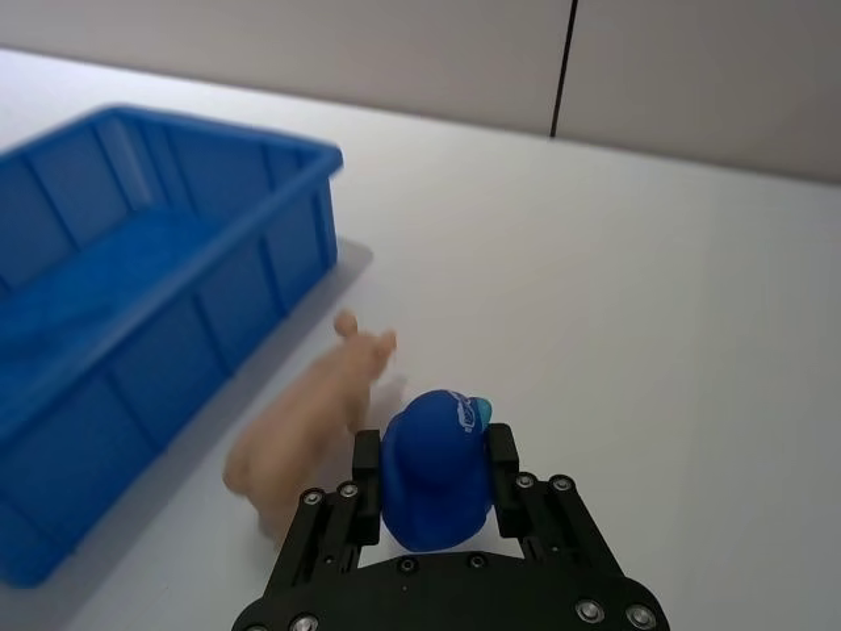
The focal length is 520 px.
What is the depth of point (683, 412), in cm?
24.1
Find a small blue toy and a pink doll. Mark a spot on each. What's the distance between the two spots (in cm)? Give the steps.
Small blue toy: at (436, 451), depth ≈ 15.5 cm
Pink doll: at (312, 423), depth ≈ 18.2 cm
Difference in the image plane ≈ 4.3 cm
Depth difference = 18.2 - 15.5 = 2.7 cm
Distance = √(difference in the image plane² + depth difference²) = √(4.3² + 2.7²) = 5.1 cm
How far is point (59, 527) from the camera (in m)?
0.18
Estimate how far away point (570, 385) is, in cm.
25.4
